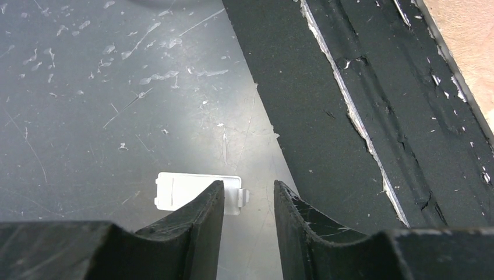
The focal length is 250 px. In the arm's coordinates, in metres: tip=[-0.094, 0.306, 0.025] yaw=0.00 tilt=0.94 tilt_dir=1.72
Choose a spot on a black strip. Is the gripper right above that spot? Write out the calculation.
Black strip: pixel (326, 116)
Spot straight below the gripper: (251, 187)
Error right in the picture ≈ 0.047 m
Error up in the picture ≈ 0.042 m
Picture right, in the arm's axes = (cos(yaw), sin(yaw)) = (cos(0.00), sin(0.00)) = (1.000, 0.000)
Picture up, in the arm's axes = (-sin(yaw), cos(yaw)) = (0.000, 1.000)
Move = error right × picture right + error up × picture up = 0.047 × (1.000, 0.000) + 0.042 × (0.000, 1.000) = (0.047, 0.042) m
Goal = tip + move = (-0.094, 0.306) + (0.047, 0.042) = (-0.047, 0.348) m
Distance to move = √(0.047² + 0.042²) = 0.063 m
Lined up (within 0.02 m)? 0.063 ≥ 0.02, so no
